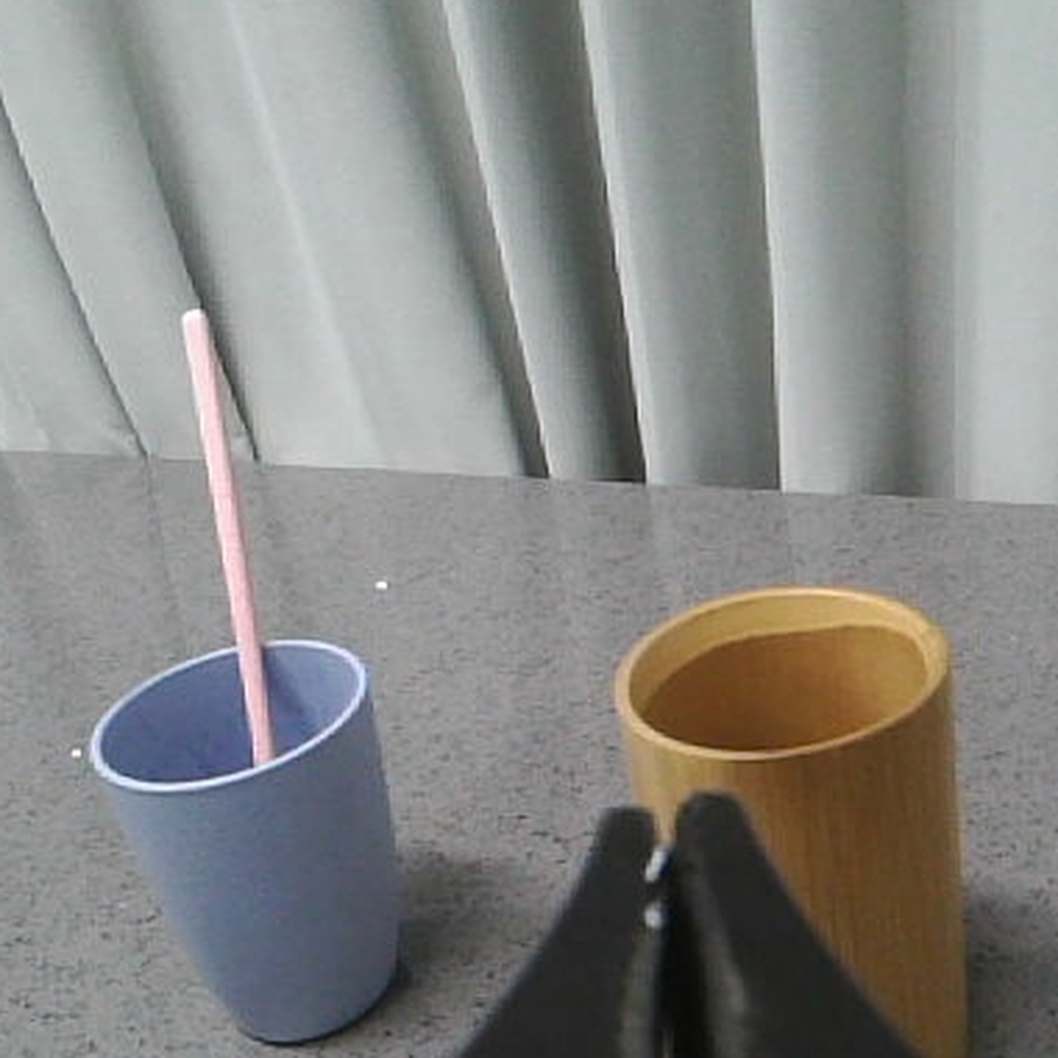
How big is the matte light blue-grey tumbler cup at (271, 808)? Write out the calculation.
Physical span: about 11.9 cm
Edge pixels: (202, 657), (364, 1012)
Span in the image = sqrt((364 - 202)^2 + (1012 - 657)^2) = 390 px
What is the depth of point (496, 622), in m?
0.654
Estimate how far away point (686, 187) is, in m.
0.719
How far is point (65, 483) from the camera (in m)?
0.907
